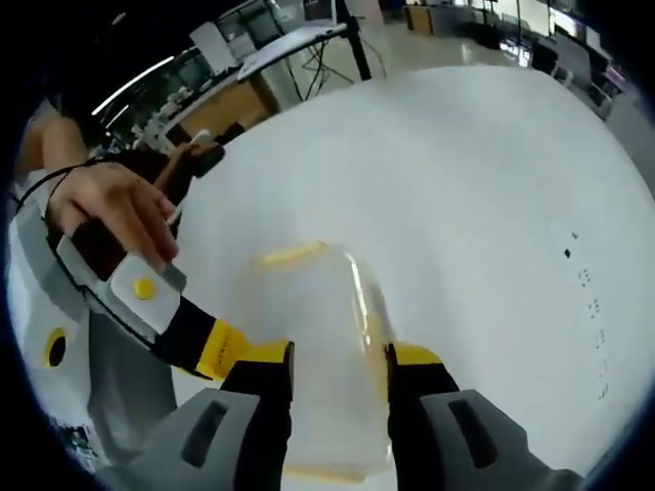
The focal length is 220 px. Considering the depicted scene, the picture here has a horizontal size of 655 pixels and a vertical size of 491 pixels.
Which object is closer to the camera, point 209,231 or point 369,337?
point 369,337

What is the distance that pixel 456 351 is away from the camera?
15.9 centimetres

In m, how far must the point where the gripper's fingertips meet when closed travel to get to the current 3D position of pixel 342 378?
0.087

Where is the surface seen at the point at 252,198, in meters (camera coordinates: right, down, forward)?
(-0.134, -0.080, 0.322)

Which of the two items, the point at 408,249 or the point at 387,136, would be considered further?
the point at 387,136

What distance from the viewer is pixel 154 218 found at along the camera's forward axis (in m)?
0.080

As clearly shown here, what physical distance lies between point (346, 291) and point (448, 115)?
32.5 centimetres

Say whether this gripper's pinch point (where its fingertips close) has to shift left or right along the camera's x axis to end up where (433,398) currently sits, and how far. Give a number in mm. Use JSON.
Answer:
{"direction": "right", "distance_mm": 21}

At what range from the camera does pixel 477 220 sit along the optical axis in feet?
0.654

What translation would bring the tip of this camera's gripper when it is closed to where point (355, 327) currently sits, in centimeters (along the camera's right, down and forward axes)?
(0.7, 2.0, 7.0)

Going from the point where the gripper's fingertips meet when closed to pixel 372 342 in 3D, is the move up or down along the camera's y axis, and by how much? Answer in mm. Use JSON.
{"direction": "down", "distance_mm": 32}

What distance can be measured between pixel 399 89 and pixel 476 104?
0.523 feet

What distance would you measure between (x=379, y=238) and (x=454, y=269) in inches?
3.37

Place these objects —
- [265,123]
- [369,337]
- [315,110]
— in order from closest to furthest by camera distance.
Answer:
[369,337]
[315,110]
[265,123]

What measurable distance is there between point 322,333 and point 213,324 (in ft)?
0.460

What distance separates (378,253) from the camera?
0.222 metres

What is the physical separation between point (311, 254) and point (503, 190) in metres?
0.248

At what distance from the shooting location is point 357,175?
273 millimetres

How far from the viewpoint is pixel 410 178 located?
24.6cm

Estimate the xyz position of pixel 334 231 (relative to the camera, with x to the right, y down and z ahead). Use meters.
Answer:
(-0.002, -0.020, 0.248)

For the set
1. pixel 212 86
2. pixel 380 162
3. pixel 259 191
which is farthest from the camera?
pixel 212 86

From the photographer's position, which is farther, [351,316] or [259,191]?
[259,191]

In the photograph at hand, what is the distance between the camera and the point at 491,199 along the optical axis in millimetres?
202

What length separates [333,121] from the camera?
1.140 ft

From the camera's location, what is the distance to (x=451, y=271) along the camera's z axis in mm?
189

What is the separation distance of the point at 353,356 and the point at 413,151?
262mm

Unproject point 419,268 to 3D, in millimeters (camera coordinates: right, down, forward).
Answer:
(81, 19, 202)
